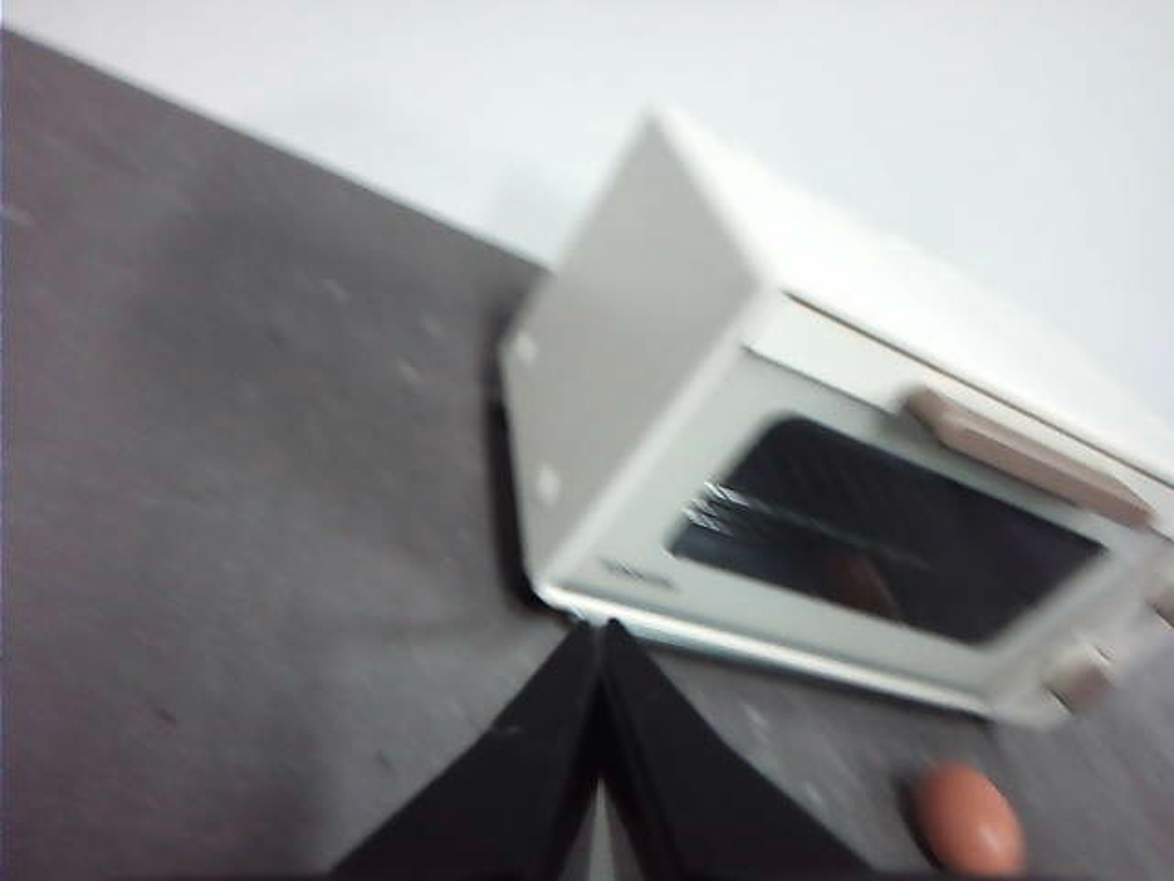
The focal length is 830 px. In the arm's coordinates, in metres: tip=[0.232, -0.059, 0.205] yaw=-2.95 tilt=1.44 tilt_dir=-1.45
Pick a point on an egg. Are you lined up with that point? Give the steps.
Egg: at (967, 821)
Where the gripper would land, going straight down: below the image
Offset right in the image ≈ 0.288 m
Offset up in the image ≈ 0.173 m
Image right, in the arm's axes = (cos(yaw), sin(yaw)) = (cos(-2.95), sin(-2.95)) = (-0.982, -0.190)
Image up, in the arm's axes = (-sin(yaw), cos(yaw)) = (0.190, -0.982)
Move = offset right · image right + offset up · image up = 0.288 · (-0.982, -0.190) + 0.173 · (0.190, -0.982) = (-0.250, -0.225) m
Goal = tip + move = (0.232, -0.059) + (-0.250, -0.225) = (-0.018, -0.284) m
Length of the move = √((-0.250)² + (-0.225)²) = 0.336 m
Lined up (within 0.02 m)? 0.336 ≥ 0.02, so no
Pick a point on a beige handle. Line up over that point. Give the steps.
Beige handle: at (960, 430)
Where the gripper would land, going straight down: below the image
Offset right in the image ≈ 0.142 m
Offset up in the image ≈ 0.173 m
Image right, in the arm's axes = (cos(yaw), sin(yaw)) = (cos(-2.95), sin(-2.95)) = (-0.982, -0.190)
Image up, in the arm's axes = (-sin(yaw), cos(yaw)) = (0.190, -0.982)
Move = offset right · image right + offset up · image up = 0.142 · (-0.982, -0.190) + 0.173 · (0.190, -0.982) = (-0.107, -0.197) m
Goal = tip + move = (0.232, -0.059) + (-0.107, -0.197) = (0.125, -0.256) m
Length of the move = √((-0.107)² + (-0.197)²) = 0.224 m
Lined up before the move (within 0.02 m)? 0.224 ≥ 0.02, so no
